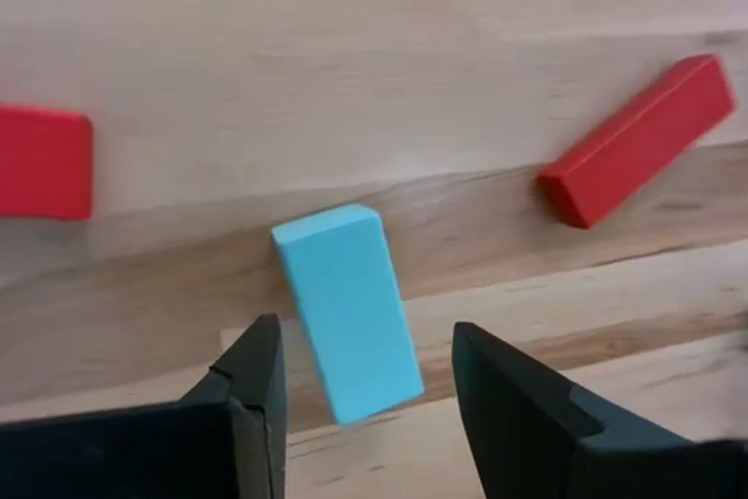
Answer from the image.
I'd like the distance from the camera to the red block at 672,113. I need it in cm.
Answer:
16.6
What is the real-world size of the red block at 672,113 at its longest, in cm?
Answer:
7.7
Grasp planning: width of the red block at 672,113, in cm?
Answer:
2.6
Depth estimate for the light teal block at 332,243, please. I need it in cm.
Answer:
12.6
